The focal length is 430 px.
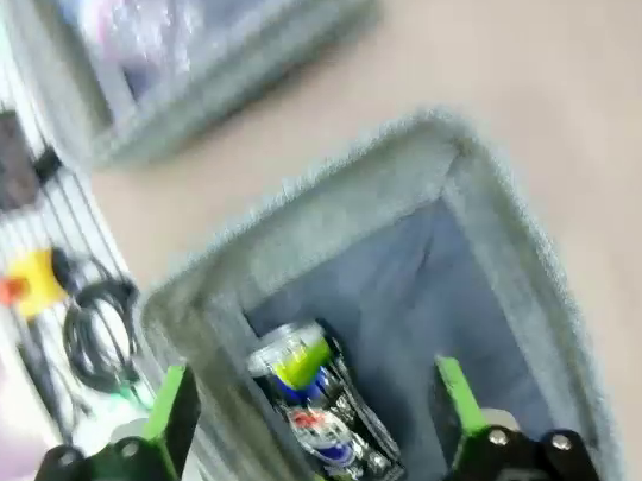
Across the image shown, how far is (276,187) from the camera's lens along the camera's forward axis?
0.295 meters

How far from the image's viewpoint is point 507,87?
0.834ft

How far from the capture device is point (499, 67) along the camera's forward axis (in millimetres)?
253

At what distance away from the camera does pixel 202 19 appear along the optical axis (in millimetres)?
273

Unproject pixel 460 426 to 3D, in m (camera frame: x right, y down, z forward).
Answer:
(0.037, 0.048, 0.101)

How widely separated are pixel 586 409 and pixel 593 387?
0.058 m

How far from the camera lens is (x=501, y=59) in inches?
9.92

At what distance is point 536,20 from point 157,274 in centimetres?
33.9

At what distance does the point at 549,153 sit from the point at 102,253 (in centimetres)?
50.2

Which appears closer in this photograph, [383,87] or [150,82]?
[383,87]

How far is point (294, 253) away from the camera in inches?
11.35

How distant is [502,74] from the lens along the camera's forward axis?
25.3cm

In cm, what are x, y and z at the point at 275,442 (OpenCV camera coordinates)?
(-3.3, 15.1, 29.8)

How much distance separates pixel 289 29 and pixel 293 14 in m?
0.011

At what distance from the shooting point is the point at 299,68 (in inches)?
11.02

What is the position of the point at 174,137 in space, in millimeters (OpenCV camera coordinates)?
(-90, -65, 252)

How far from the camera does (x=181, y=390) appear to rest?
0.120 m

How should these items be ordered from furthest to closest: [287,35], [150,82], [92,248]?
1. [92,248]
2. [150,82]
3. [287,35]

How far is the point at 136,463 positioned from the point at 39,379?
61.8 cm

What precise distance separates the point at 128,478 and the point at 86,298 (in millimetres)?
489

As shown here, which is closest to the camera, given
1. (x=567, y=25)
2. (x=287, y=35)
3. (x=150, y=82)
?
(x=287, y=35)

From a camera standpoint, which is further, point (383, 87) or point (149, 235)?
point (149, 235)

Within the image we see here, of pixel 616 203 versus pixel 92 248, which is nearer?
pixel 616 203
